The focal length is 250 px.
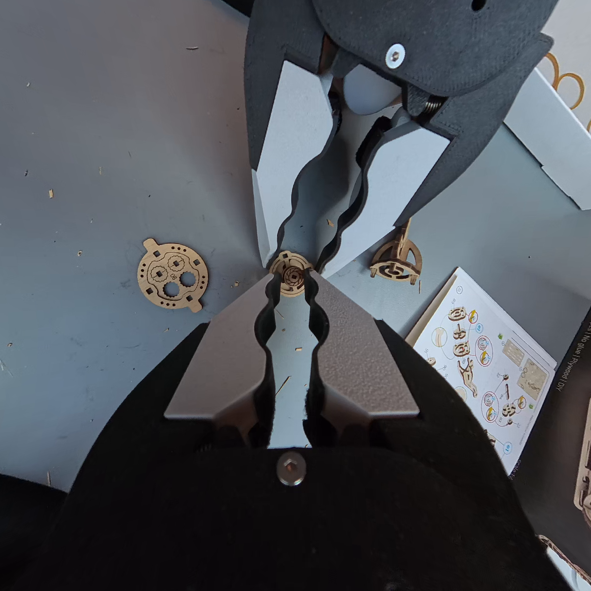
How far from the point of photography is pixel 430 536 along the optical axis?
4.2 centimetres

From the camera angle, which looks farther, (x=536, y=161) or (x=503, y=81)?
(x=536, y=161)

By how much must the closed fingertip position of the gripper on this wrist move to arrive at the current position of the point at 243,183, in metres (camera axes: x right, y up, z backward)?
(-0.032, 0.059, -0.007)

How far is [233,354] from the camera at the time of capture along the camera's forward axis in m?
0.082

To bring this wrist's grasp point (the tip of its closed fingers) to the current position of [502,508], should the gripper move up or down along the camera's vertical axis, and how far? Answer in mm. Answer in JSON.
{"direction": "down", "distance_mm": 54}

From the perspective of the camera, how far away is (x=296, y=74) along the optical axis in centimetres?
8.9

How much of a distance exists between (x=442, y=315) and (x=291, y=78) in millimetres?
178

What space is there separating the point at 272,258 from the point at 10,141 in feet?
0.508

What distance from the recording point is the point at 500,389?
0.673 ft

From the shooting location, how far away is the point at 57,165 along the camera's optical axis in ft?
0.461

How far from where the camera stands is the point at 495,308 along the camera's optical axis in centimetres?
20.6

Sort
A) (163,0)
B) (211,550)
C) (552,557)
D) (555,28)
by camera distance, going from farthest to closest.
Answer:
(552,557), (555,28), (163,0), (211,550)

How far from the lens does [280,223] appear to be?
0.131 metres

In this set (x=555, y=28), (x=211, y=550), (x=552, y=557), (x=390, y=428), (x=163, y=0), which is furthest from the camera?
(x=552, y=557)

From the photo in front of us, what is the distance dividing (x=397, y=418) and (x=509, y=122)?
0.789 ft

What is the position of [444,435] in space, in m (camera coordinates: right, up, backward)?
(0.036, -0.034, -0.059)

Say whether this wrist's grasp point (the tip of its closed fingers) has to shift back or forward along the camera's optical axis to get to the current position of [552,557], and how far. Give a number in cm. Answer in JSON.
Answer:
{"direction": "forward", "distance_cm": 9.5}

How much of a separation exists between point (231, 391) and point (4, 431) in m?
0.186

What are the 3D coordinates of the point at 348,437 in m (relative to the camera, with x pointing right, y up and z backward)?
(0.012, -0.033, -0.058)

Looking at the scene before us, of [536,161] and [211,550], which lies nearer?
[211,550]

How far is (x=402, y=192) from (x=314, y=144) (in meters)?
0.045

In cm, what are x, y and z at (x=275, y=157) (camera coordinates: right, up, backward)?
(-0.9, 6.1, -10.9)

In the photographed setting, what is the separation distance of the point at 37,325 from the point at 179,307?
82mm

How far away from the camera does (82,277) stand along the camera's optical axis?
149 millimetres

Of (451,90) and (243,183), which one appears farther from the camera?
(243,183)

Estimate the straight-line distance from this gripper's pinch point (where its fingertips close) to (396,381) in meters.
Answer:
0.095

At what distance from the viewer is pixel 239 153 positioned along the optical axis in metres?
0.157
